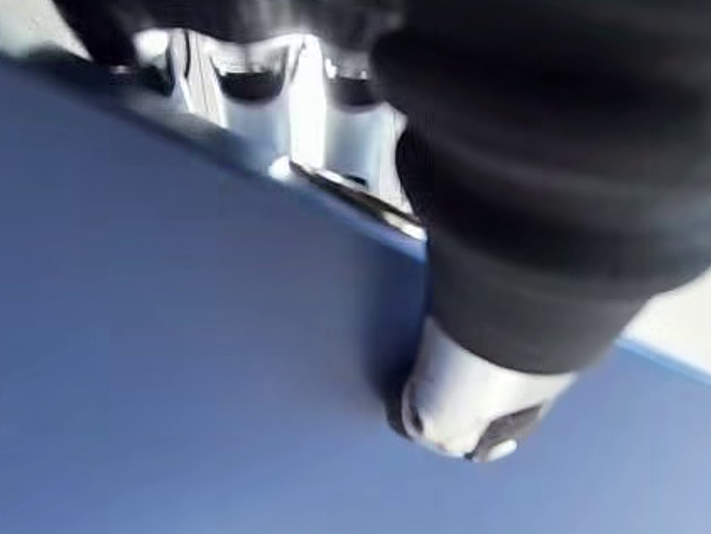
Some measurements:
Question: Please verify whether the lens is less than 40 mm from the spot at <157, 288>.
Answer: No.

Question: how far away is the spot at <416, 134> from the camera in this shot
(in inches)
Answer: Approximately 2.6 in.

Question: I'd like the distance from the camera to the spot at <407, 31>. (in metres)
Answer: Approximately 0.057 m.

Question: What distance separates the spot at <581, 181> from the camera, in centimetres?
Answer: Approximately 5.4 cm.

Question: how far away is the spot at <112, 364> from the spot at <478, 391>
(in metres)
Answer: Approximately 0.067 m.

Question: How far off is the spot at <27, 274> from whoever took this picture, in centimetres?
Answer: Approximately 8.4 cm.

